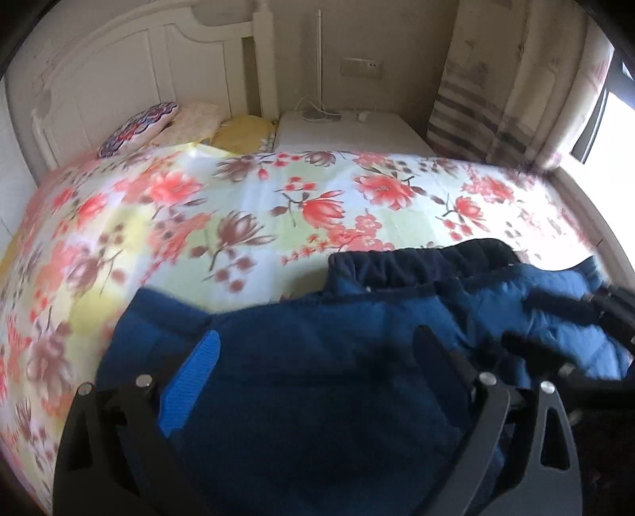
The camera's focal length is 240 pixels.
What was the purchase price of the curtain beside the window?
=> The price of the curtain cannot be determined from the photo.
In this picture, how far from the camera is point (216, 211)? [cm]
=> From the lens, point (216, 211) is about 27.6 cm away.
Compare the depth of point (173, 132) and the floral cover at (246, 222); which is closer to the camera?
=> Between point (173, 132) and the floral cover at (246, 222), the lens is nearest to the floral cover at (246, 222).
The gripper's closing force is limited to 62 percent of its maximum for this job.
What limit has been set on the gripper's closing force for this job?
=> The closing force is limited to 62 percent of its maximum.
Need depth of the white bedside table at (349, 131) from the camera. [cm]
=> The depth of the white bedside table at (349, 131) is 74.9 cm.
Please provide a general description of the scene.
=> The photo shows a bedroom with a bed that has a pale headboard, a floral cover and several cushions near its head. A dark blue padded garment lies in the foreground between black gripper parts. A white surface stands beside the bed, and a patterned curtain hangs next to a bright window.
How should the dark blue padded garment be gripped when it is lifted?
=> Gently, by a thick fold of fabric.
